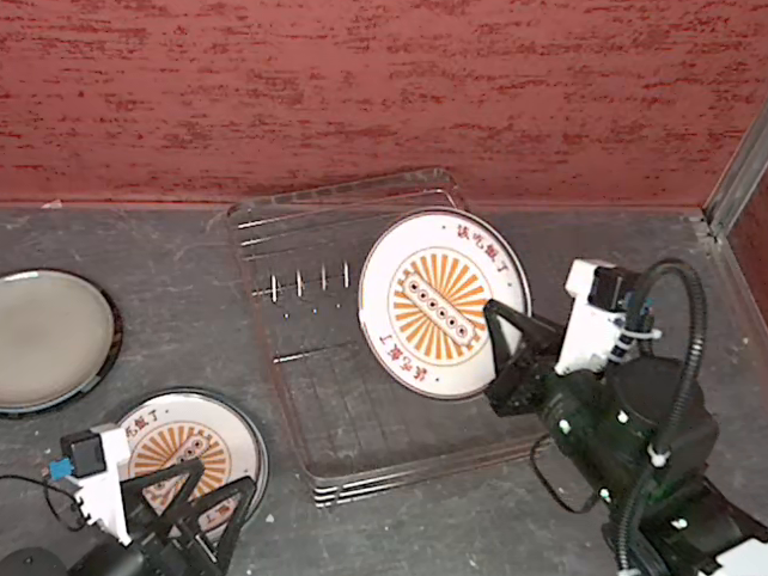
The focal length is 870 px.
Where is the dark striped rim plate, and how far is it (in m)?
(20, 343), 1.055 m
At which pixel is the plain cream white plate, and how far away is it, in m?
(23, 342), 1.057 m
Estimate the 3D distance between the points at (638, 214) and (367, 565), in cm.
68.3
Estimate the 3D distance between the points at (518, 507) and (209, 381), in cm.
38.4
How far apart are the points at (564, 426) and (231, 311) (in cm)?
54.0
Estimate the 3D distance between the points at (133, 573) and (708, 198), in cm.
103.6
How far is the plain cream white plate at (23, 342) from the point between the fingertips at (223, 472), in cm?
41.2
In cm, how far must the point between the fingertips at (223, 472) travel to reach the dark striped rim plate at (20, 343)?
41.2
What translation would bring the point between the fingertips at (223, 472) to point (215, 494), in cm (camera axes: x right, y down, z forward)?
-0.2, 0.3, -6.5
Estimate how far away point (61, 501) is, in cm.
67.9
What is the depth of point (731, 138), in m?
1.200
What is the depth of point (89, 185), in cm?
125.8
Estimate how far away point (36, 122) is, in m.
1.167
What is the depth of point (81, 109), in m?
1.142
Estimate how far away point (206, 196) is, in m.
1.279
